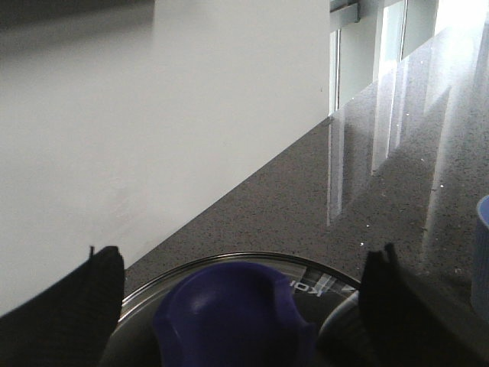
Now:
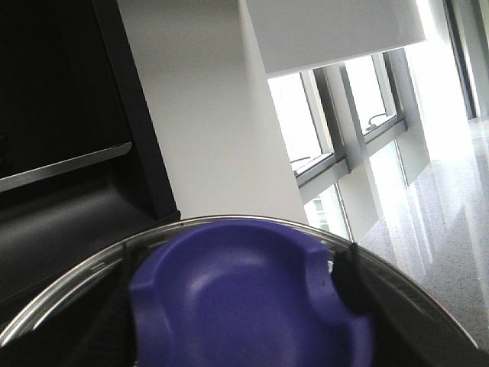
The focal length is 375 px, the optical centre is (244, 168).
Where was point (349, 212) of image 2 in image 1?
[343, 67]
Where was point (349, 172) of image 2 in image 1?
[357, 20]
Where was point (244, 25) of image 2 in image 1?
out of view
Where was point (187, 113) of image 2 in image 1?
out of view
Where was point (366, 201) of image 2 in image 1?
[365, 57]
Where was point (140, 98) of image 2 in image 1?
out of view
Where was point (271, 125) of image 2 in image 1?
out of view
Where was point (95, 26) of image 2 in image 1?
out of view
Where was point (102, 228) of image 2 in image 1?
out of view
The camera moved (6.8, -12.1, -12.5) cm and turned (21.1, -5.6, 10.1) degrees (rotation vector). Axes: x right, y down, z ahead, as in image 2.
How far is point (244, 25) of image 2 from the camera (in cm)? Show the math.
In image 1: out of view, so can't triangulate
Estimated depth ≈ 75.7 cm
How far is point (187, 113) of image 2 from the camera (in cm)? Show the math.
In image 1: out of view, so can't triangulate
Estimated depth ≈ 62.5 cm
